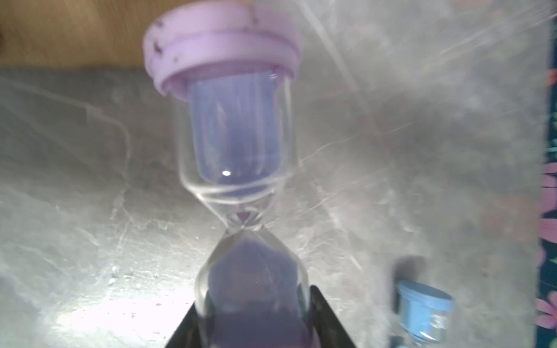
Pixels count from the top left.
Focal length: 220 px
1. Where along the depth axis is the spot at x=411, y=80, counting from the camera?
25.8 cm.
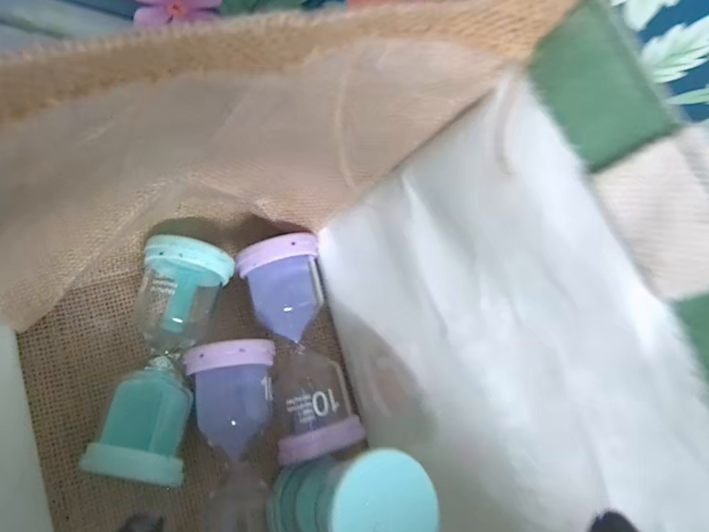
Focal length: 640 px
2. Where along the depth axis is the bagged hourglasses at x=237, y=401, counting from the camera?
30.6 cm.
